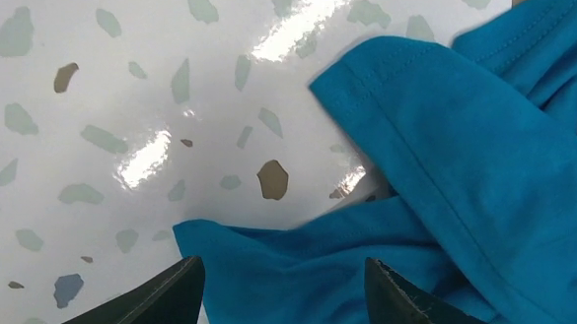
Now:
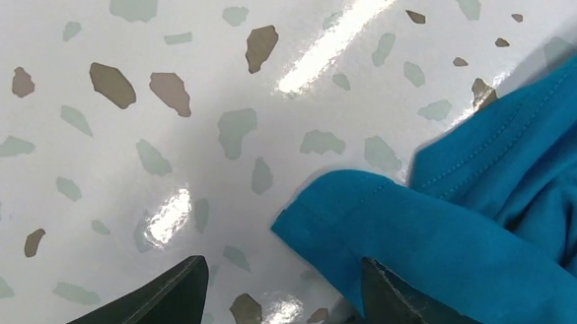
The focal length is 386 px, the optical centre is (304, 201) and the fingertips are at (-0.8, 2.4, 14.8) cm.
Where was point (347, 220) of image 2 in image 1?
[390, 84]
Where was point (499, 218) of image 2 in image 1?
[529, 99]
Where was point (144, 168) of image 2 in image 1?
[190, 13]
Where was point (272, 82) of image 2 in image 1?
out of view
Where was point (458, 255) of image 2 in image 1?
[493, 119]
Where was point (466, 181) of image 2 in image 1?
[498, 68]
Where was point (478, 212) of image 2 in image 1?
[513, 87]
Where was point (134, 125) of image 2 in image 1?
out of view
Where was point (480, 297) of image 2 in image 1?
[509, 156]
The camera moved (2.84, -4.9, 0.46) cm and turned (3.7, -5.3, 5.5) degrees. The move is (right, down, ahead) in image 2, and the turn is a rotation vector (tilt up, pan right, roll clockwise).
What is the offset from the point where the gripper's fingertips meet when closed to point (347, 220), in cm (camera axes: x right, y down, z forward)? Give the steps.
In image 1: (390, 84)
Lens distortion: small
With the camera's turn undone = (390, 84) rotated by (-3.7, 5.3, -5.5) degrees = (416, 99)
Parallax in y = 99 - 220 = -121 px
Pixels from centre = 99 - 201 = -102 px
Depth = (focal length × move down - pixels from centre × move ahead) / parallax = (386 × (-4.9) - (-102) × 0.46) / (-121) = (-1891.4 - (-46.92)) / (-121) = -1844.48 / (-121) = 15.2 cm
Right of the camera = (x - centre x) × depth / focal length = (347 - 304) × 15.2 / 386 = 1.7 cm
Down from the camera = (y - centre y) × depth / focal length = (220 - 201) × 15.2 / 386 = 0.7 cm
From the fingertips = (right, down, depth) - fingertips = (1.7, 0.7, 15.2) - (-0.8, 2.4, 14.8) = (2.5, -1.7, 0.4) cm
Between the fingers? maybe
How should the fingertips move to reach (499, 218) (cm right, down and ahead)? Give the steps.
In image 1: (529, 99)
Lens distortion: small
With the camera's turn undone = (529, 99) rotated by (-3.7, 5.3, -5.5) degrees = (565, 96)
Parallax in y = 96 - 218 = -122 px
Pixels from centre = 96 - 201 = -105 px
Depth = (focal length × move down - pixels from centre × move ahead) / parallax = (386 × (-4.9) - (-105) × 0.46) / (-122) = (-1891.4 - (-48.3)) / (-122) = -1843.1 / (-122) = 15.1 cm
Right of the camera = (x - centre x) × depth / focal length = (499 - 304) × 15.1 / 386 = 7.6 cm
Down from the camera = (y - centre y) × depth / focal length = (218 - 201) × 15.1 / 386 = 0.7 cm
From the fingertips = (right, down, depth) - fingertips = (7.6, 0.7, 15.1) - (-0.8, 2.4, 14.8) = (8.4, -1.7, 0.3) cm
Between the fingers? no
